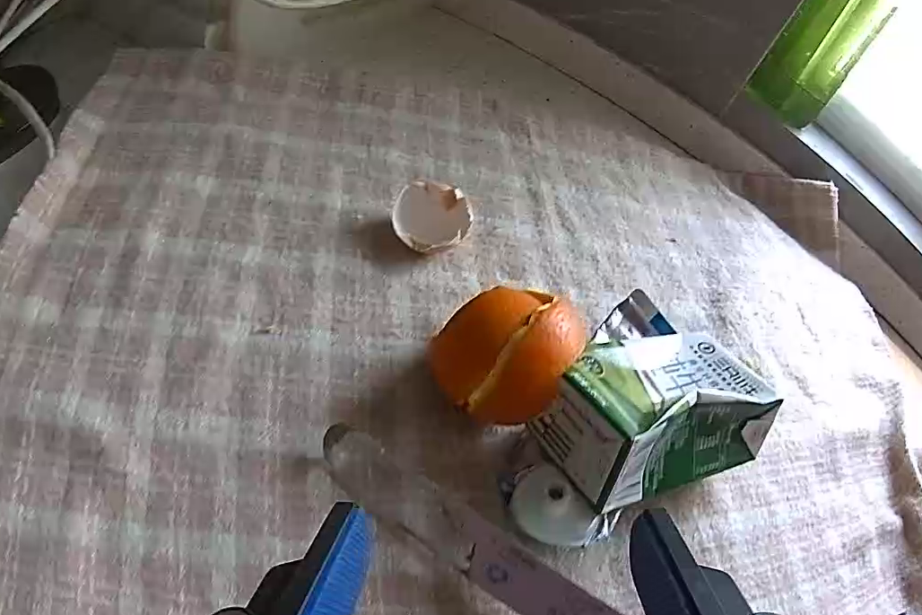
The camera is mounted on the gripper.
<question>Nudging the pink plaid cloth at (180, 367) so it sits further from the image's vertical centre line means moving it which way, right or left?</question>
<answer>left</answer>
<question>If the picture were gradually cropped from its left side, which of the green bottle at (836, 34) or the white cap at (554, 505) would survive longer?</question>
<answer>the green bottle</answer>
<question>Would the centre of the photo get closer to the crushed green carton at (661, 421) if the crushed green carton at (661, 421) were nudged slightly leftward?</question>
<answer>yes</answer>
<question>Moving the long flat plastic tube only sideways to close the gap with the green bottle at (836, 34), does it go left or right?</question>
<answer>right</answer>
